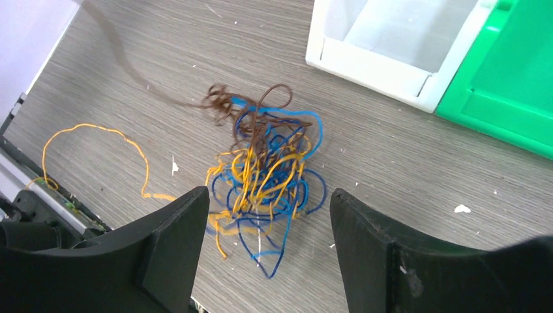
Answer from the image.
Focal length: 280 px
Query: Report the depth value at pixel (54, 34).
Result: 0.462 m
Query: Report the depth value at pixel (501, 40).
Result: 0.240 m
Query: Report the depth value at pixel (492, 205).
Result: 0.216 m
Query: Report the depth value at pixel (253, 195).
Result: 0.250 m
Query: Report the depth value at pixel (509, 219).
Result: 0.211 m
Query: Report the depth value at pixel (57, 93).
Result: 0.418 m
